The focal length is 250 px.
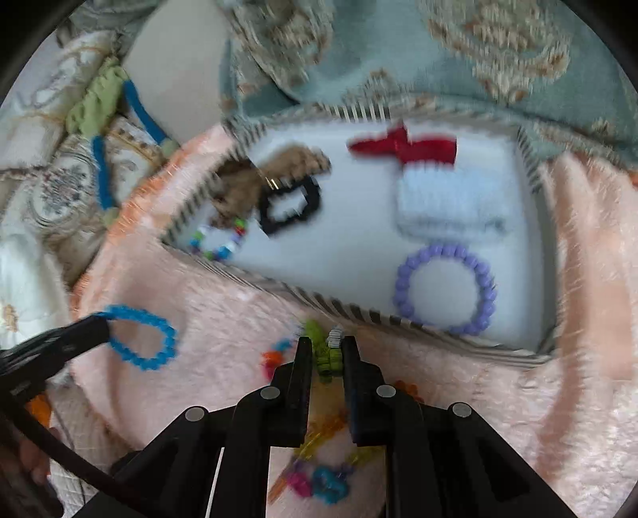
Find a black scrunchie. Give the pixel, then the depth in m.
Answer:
(288, 205), 0.222 m

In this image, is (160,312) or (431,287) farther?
(160,312)

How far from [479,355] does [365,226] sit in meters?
0.122

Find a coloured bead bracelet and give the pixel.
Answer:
(219,241)

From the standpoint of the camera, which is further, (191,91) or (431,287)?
(191,91)

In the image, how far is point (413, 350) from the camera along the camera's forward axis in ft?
0.424

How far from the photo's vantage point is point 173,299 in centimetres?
21.3

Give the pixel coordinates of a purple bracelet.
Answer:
(445, 288)

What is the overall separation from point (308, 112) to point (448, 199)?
22.4 centimetres

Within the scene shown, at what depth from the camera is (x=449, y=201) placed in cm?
13.5

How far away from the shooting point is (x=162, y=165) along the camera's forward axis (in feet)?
1.917

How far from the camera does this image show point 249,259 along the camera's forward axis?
20.4 centimetres

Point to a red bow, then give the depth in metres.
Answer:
[403, 145], 0.188 metres

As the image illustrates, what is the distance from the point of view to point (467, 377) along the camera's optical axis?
4.37 inches

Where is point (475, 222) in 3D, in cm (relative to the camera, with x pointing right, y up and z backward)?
(9.9, 3.8, -13.2)

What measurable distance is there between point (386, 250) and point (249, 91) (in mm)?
365

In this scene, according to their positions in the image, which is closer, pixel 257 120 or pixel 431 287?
pixel 431 287

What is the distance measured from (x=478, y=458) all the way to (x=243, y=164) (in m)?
0.309

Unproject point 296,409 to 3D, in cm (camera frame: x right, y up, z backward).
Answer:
(-0.8, -4.2, -7.4)

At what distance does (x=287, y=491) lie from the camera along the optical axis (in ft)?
0.337

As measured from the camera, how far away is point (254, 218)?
0.229m
